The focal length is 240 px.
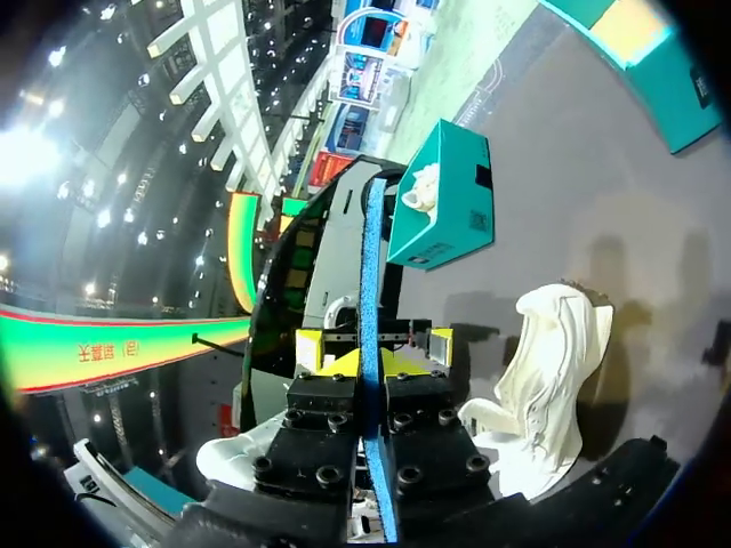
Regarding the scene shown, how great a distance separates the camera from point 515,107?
0.391 meters

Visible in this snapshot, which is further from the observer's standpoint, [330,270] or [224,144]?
[224,144]

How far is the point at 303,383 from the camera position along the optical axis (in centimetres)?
8.6

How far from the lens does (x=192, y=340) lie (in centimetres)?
520.4

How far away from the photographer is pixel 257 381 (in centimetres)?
231.3

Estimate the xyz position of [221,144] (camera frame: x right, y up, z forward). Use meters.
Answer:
(-4.194, 3.380, 5.364)

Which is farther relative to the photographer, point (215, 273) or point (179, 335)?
point (215, 273)

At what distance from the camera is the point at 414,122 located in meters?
4.332

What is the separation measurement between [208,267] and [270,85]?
20.313 feet

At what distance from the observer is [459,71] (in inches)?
98.03

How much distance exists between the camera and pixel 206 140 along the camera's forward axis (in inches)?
187.14

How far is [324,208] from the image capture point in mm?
2833

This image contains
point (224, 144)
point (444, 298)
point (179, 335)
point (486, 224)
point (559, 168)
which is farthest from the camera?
point (224, 144)

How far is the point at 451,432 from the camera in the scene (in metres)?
0.064

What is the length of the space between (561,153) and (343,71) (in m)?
7.216

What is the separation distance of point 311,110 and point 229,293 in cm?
658.0

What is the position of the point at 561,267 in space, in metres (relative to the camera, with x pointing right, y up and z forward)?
(0.277, -0.007, 0.267)

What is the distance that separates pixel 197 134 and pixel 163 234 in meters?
2.595

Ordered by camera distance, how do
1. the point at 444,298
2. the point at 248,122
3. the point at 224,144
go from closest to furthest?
the point at 444,298 < the point at 224,144 < the point at 248,122

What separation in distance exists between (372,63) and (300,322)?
6298 millimetres

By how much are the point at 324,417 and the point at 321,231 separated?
9.249 ft

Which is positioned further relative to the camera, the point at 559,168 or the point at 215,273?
the point at 215,273

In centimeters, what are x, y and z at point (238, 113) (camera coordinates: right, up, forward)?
(-374.8, 430.7, 526.0)
